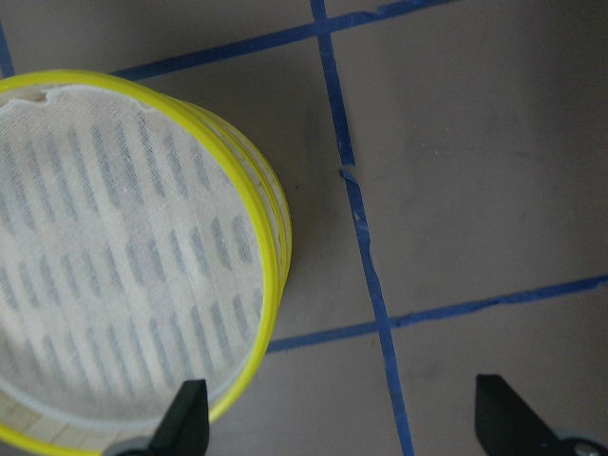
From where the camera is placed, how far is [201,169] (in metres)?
0.253

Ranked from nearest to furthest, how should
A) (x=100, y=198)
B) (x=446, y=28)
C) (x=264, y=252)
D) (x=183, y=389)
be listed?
(x=183, y=389) → (x=264, y=252) → (x=100, y=198) → (x=446, y=28)

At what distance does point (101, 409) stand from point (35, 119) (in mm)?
185

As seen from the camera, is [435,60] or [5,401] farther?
[435,60]

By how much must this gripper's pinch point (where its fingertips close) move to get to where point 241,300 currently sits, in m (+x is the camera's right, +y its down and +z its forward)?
(-0.051, -0.013, 0.111)

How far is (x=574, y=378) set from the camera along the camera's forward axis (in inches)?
14.42

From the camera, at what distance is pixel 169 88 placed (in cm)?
33.4

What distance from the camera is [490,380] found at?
138 mm

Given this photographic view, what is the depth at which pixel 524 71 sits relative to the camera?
325 millimetres

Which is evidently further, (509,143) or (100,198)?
(509,143)

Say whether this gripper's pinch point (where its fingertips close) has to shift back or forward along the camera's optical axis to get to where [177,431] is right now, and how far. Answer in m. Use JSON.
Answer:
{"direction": "back", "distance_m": 0.047}

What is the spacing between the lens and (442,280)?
35.4cm

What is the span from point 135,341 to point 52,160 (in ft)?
0.397

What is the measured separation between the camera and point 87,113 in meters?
0.243

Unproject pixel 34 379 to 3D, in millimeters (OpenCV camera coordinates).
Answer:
(-175, 98, 283)

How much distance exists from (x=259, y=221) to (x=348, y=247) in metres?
0.142

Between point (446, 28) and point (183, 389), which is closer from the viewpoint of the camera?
point (183, 389)

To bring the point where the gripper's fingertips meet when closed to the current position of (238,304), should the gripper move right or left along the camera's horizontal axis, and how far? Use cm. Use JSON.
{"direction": "left", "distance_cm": 5.3}

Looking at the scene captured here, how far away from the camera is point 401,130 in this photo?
13.17 inches

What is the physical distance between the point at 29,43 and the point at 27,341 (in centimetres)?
22.0

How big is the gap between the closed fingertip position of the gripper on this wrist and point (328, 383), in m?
0.225

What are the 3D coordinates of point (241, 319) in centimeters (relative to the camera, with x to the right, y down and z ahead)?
(-4.0, 5.7, 27.4)

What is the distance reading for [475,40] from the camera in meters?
0.322

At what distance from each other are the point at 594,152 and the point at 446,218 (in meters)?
0.121

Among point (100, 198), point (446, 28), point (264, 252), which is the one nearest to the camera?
point (264, 252)

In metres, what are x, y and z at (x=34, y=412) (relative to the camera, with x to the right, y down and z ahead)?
(-0.171, 0.116, 0.276)

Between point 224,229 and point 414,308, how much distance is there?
179mm
